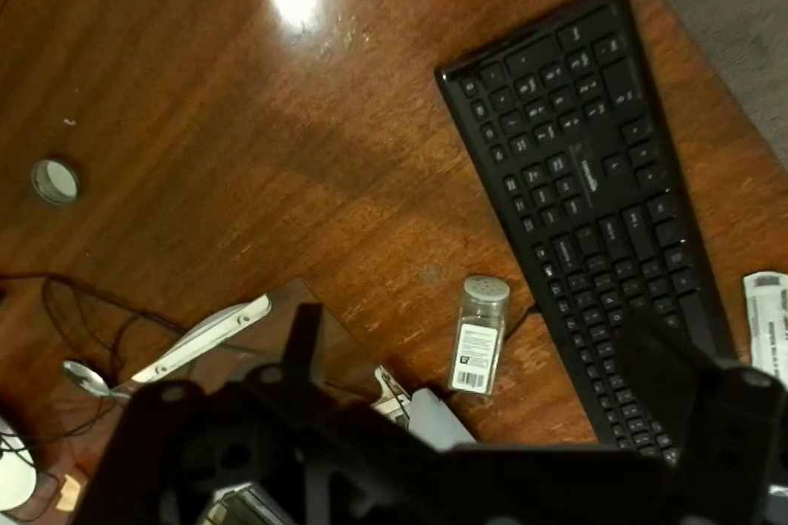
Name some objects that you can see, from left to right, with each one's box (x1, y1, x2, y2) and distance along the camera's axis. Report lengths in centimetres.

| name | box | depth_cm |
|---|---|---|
| small round metal lid | [31, 159, 79, 206] | 51.6 |
| metal spoon | [63, 360, 131, 400] | 62.3 |
| clear glass shaker | [448, 275, 510, 394] | 46.9 |
| small round metal lid | [463, 275, 510, 302] | 47.8 |

